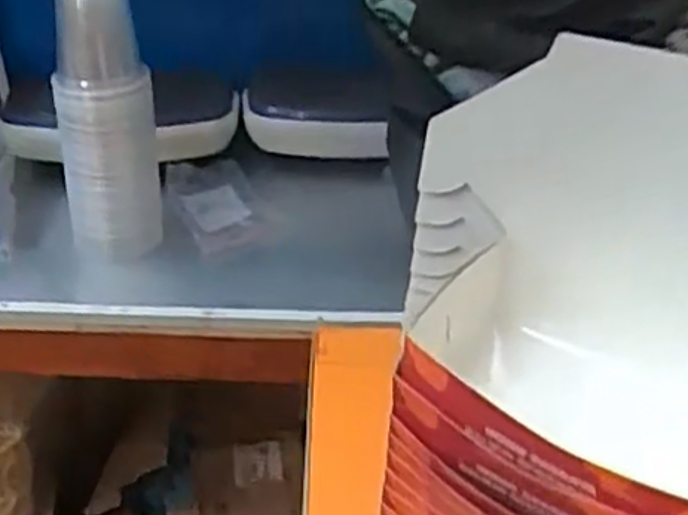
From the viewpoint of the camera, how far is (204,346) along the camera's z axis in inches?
33.09

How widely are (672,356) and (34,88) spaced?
27.47 inches

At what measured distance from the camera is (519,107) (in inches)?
21.37

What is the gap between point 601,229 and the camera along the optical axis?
0.565m

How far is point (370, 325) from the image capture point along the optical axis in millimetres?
818

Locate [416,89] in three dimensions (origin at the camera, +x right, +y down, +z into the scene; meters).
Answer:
(0.063, -0.151, 0.855)

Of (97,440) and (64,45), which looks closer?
(64,45)

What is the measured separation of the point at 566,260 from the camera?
1.897 feet

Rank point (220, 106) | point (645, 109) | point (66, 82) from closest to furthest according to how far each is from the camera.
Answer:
point (645, 109), point (66, 82), point (220, 106)

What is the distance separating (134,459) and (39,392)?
1.043 feet

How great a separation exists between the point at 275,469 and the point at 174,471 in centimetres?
16.8

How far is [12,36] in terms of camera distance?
0.940 meters

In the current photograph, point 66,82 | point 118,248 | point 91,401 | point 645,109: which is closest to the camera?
point 645,109

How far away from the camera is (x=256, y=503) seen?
50.97 inches

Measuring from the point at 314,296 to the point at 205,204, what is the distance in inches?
7.55

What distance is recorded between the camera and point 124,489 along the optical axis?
4.129 feet

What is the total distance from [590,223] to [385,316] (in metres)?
0.285

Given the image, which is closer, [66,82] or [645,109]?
[645,109]

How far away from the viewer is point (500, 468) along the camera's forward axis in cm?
48.8

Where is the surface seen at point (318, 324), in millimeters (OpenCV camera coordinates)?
(-24, 59, 829)

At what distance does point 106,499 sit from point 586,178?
93.6 centimetres

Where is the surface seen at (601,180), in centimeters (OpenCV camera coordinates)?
(14.4, -4.4, 55.6)
